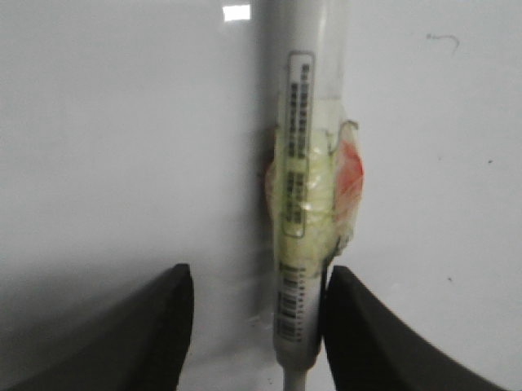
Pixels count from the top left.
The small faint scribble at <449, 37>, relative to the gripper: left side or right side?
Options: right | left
right
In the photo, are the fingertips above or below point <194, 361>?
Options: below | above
above
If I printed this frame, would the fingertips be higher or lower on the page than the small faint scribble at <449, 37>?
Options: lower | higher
lower
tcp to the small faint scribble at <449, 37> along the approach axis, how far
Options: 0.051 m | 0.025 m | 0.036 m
0.025 m
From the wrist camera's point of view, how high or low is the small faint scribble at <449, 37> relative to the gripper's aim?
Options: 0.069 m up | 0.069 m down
0.069 m up
